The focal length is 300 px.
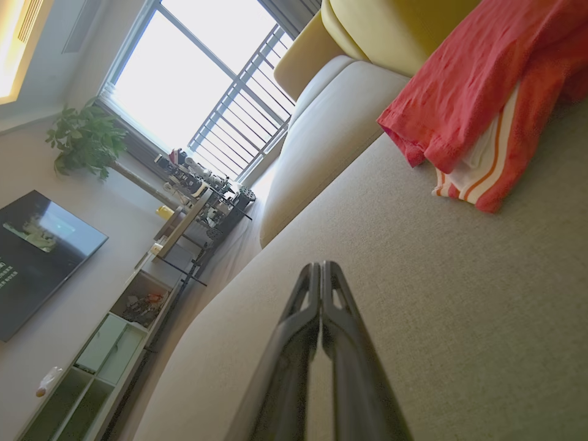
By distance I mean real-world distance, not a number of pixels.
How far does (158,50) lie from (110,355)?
349.1cm

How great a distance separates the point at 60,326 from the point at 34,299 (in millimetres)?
272

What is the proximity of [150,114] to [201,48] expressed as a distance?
43.90 inches

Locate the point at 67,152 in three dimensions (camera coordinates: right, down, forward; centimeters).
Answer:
(-233.4, -70.0, 330.4)

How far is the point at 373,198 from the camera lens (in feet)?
1.085

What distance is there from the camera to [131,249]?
3191 millimetres

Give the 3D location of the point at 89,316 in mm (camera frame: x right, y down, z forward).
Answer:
(-1666, 790, 2503)

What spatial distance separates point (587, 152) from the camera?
169 mm

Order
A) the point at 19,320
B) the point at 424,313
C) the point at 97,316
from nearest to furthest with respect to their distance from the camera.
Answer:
the point at 424,313
the point at 19,320
the point at 97,316

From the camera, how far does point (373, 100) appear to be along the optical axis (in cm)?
73.0

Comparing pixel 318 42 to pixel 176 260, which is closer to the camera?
pixel 318 42

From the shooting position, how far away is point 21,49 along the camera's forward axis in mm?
2809

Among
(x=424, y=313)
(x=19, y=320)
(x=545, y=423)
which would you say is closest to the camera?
(x=545, y=423)

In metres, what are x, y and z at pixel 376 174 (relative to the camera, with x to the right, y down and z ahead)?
(0.100, -0.056, 0.365)

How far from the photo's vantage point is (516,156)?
0.604 ft

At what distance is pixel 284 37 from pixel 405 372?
416.4cm

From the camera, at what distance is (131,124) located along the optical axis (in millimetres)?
4003

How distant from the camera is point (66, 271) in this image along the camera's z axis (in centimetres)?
258.2

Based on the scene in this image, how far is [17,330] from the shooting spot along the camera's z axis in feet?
6.951

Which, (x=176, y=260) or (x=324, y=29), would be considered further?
(x=176, y=260)

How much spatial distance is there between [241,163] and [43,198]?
90.37 inches

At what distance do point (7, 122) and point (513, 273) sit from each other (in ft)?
14.267

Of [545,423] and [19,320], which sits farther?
[19,320]
